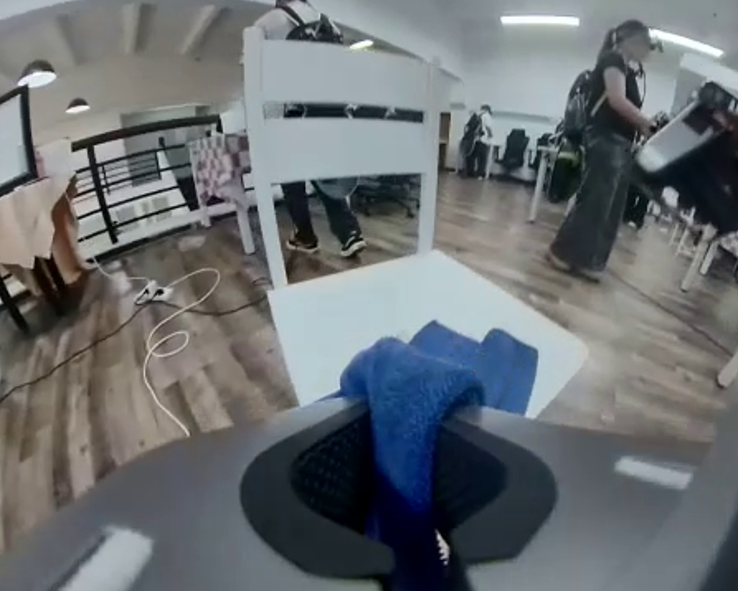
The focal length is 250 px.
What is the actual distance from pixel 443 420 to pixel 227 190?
154.3 cm

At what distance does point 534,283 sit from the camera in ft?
4.093

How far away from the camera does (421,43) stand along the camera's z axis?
2.856 metres

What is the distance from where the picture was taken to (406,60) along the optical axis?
340 mm

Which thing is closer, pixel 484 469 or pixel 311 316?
pixel 484 469

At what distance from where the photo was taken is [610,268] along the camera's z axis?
54.70 inches

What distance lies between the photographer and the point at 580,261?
127.3cm

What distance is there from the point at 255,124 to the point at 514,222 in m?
2.527

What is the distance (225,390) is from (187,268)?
1.037m

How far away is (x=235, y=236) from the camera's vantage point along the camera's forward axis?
1783 millimetres

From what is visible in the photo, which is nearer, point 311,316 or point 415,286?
point 311,316

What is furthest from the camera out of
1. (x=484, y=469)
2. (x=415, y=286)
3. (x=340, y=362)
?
(x=415, y=286)

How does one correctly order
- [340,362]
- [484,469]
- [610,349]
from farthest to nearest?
[610,349] > [340,362] > [484,469]

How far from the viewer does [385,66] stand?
0.334 m

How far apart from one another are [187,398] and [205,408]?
86 mm

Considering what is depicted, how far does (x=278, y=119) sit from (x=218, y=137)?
124.2 centimetres

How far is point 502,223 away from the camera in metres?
2.103

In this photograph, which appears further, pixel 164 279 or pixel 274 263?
pixel 164 279

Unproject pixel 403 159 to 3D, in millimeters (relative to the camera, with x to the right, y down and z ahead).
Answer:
(65, -266, 440)

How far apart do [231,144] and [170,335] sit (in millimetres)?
1018

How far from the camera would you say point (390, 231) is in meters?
1.864

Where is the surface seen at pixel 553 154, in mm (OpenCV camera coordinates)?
(1655, -1254, 1684)

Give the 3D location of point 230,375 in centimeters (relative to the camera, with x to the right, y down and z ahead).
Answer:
(-47.6, 27.9, 79.8)
